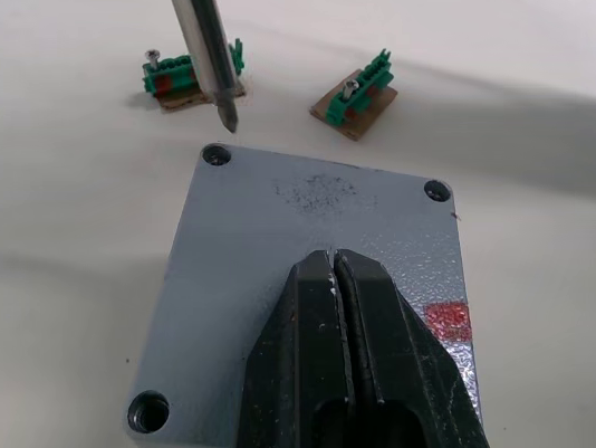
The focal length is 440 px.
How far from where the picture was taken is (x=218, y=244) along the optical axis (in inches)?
4.19

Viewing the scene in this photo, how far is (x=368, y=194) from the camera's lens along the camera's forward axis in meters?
0.120

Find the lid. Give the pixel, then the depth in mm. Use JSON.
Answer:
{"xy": [267, 231], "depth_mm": 110}

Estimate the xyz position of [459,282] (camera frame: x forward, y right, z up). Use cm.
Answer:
(10.9, 4.0, -1.4)

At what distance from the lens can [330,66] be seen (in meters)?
0.246

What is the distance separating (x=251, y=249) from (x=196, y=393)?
3.6cm

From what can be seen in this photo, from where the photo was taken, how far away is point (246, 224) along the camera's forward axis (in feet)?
0.364

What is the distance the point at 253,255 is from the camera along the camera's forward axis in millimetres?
106

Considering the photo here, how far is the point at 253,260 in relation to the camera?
0.105m

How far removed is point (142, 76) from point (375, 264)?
0.176 metres

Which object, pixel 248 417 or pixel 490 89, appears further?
pixel 490 89

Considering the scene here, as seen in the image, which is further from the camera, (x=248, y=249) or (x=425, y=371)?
(x=248, y=249)

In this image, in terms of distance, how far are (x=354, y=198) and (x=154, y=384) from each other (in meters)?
0.067

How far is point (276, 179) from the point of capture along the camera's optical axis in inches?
4.72

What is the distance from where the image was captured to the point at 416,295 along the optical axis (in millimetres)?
105

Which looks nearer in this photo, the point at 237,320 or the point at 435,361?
the point at 435,361

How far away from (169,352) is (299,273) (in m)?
0.032

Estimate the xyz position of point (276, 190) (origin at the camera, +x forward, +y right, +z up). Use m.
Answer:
(0.118, -0.006, 0.009)
